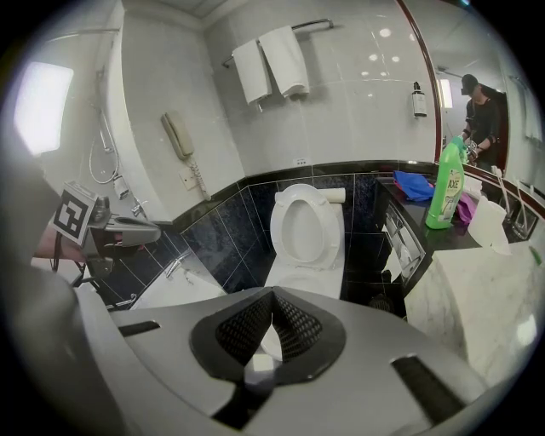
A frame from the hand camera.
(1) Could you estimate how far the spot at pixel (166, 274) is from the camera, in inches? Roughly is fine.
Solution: I'd estimate 30 inches.
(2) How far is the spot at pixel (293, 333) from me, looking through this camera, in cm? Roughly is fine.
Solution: Estimated at 7 centimetres.
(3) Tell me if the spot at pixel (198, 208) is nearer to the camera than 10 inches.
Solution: no
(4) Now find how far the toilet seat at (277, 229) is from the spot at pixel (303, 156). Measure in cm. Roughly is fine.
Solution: It's about 43 centimetres.
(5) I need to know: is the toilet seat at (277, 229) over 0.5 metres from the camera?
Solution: yes
